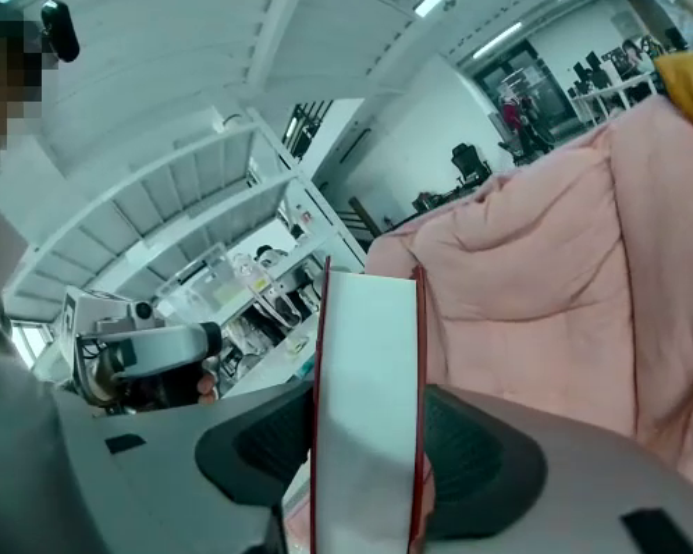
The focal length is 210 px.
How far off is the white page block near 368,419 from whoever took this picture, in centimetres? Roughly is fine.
9 centimetres.
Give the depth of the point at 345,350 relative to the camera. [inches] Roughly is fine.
4 inches.
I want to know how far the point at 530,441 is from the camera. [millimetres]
35 millimetres.
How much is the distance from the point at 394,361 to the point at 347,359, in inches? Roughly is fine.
1 inch.
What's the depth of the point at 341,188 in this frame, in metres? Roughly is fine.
5.27 metres.
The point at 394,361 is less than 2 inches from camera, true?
No.
